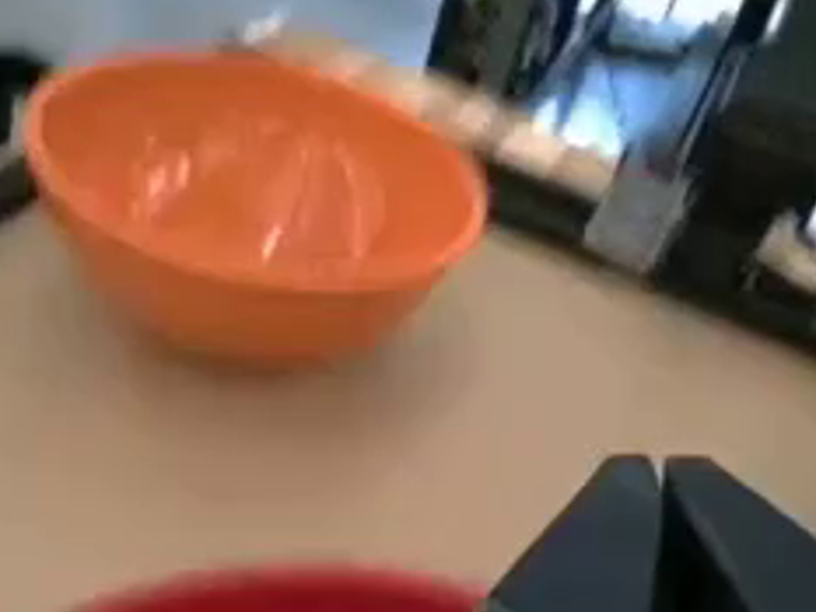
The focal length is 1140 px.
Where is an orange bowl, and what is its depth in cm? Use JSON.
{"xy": [267, 204], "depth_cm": 65.1}
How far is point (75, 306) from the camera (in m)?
0.588
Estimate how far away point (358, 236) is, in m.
0.644
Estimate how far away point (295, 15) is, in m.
3.340
